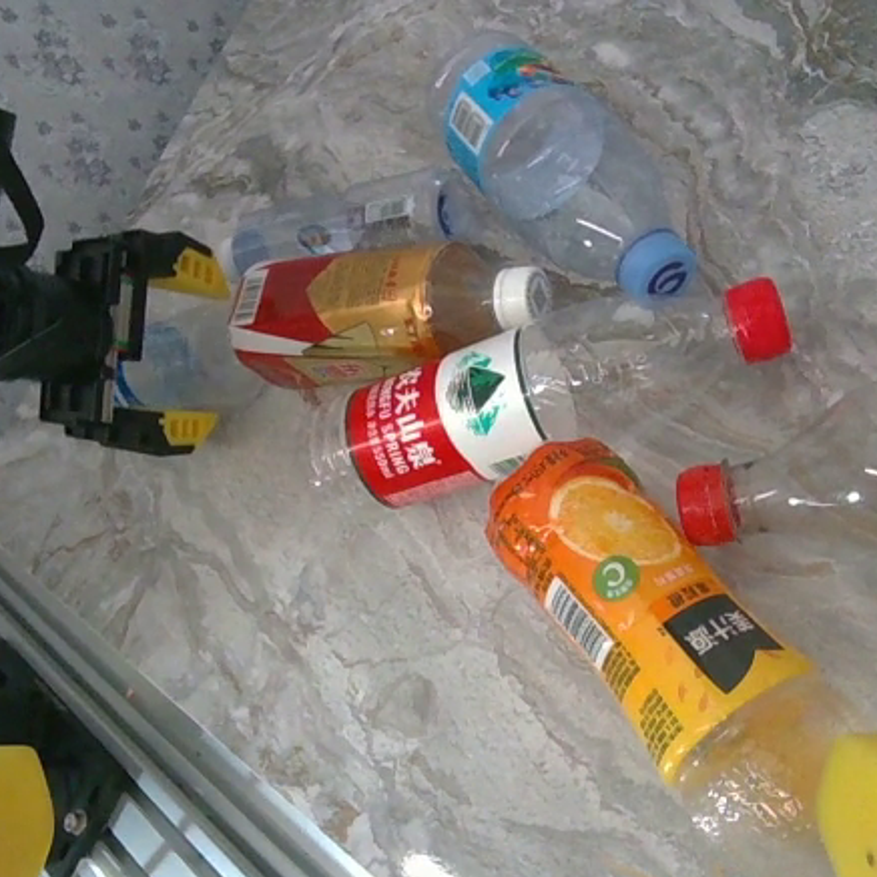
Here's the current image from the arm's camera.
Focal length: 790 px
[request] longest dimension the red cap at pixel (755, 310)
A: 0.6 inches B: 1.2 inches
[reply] B: 1.2 inches
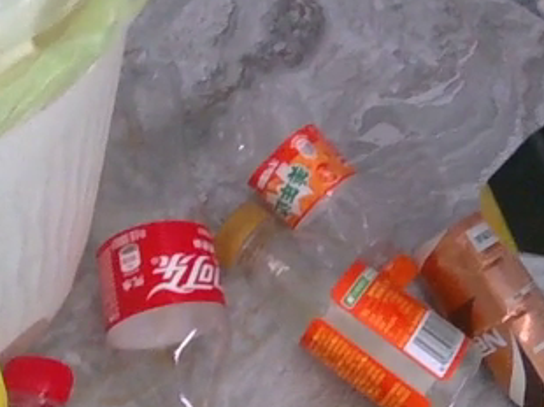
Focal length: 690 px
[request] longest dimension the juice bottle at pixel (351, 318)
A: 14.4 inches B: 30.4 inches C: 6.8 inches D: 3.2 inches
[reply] C: 6.8 inches
